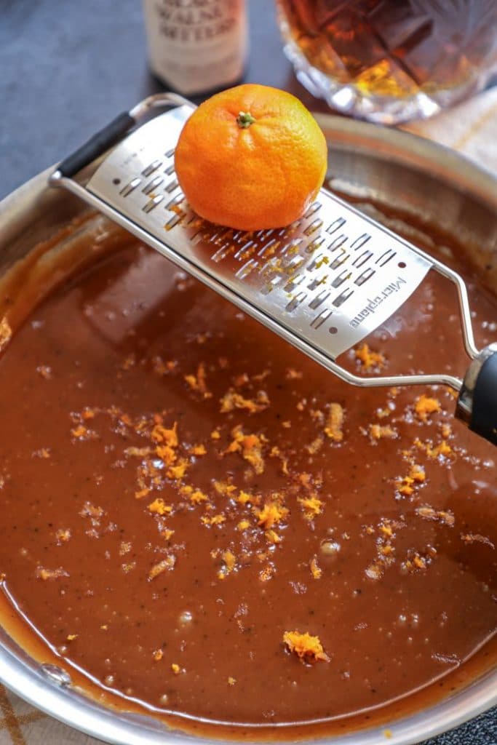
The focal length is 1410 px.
Give the true size of the metal grater blade along its longest axis.
Answer: approximately 13.1 cm
Edge to edge, how wide is the orange at column 250, row 158?
Answer: approximately 5.8 cm
Width across the metal grater blade, please.
Answer: approximately 5.4 cm
Need depth of the orange at column 250, row 158 from the camera.
Answer: approximately 53.5 cm
So how far away from us is the metal grater blade in this picture?
Answer: approximately 55.3 cm
